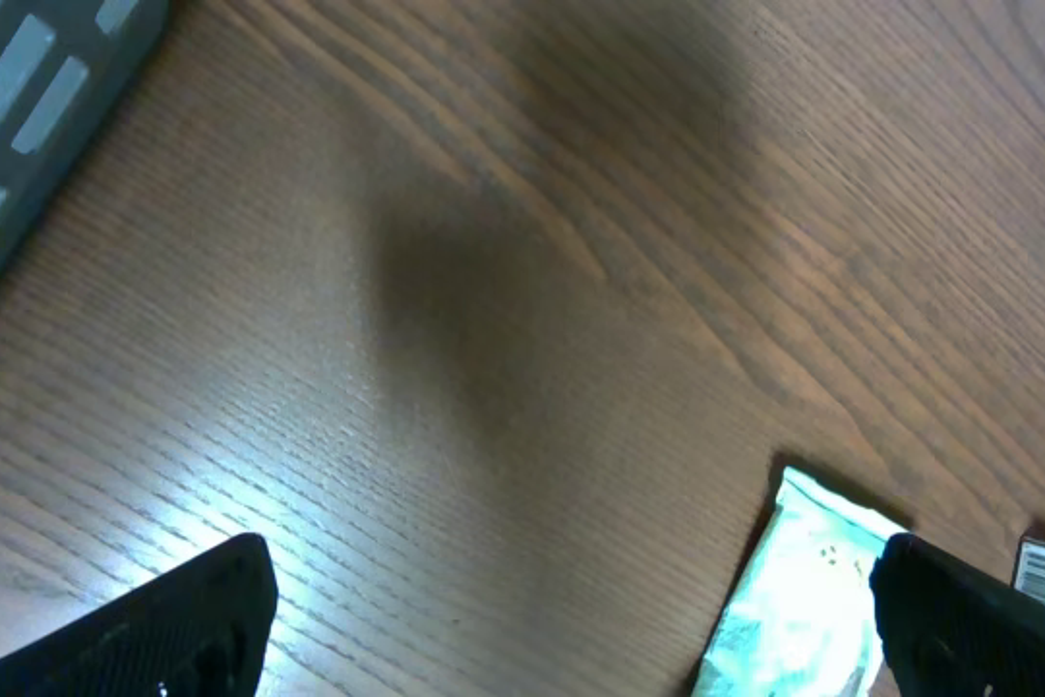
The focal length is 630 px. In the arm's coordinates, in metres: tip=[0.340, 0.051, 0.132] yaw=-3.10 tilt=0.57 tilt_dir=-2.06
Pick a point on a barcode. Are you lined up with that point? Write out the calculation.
Barcode: pixel (1038, 579)
Going straight down, the gripper lands at: (446, 450)
Gap right in the image ≈ 0.279 m
Gap up in the image ≈ -0.070 m
Image right, in the arm's axes = (cos(yaw), sin(yaw)) = (cos(-3.10), sin(-3.10)) = (-0.999, -0.042)
Image up, in the arm's axes = (-sin(yaw), cos(yaw)) = (0.042, -0.999)
Move = gap right · image right + gap up · image up = 0.279 · (-0.999, -0.042) + (-0.070) · (0.042, -0.999) = (-0.282, 0.058) m
Goal = tip + move = (0.340, 0.051) + (-0.282, 0.058) = (0.058, 0.109) m
Length of the move = √((-0.282)² + 0.058²) = 0.288 m
Lined up (within 0.02 m)? 0.288 ≥ 0.02, so no
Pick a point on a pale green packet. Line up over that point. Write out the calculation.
Pale green packet: pixel (798, 641)
Going straight down, the gripper lands at: (446, 450)
Gap right in the image ≈ 0.130 m
Gap up in the image ≈ -0.074 m
Image right, in the arm's axes = (cos(yaw), sin(yaw)) = (cos(-3.10), sin(-3.10)) = (-0.999, -0.042)
Image up, in the arm's axes = (-sin(yaw), cos(yaw)) = (0.042, -0.999)
Move = gap right · image right + gap up · image up = 0.130 · (-0.999, -0.042) + (-0.074) · (0.042, -0.999) = (-0.133, 0.068) m
Goal = tip + move = (0.340, 0.051) + (-0.133, 0.068) = (0.207, 0.119) m
Length of the move = √((-0.133)² + 0.068²) = 0.149 m
Already lined up (within 0.02 m)? 0.149 ≥ 0.02, so no
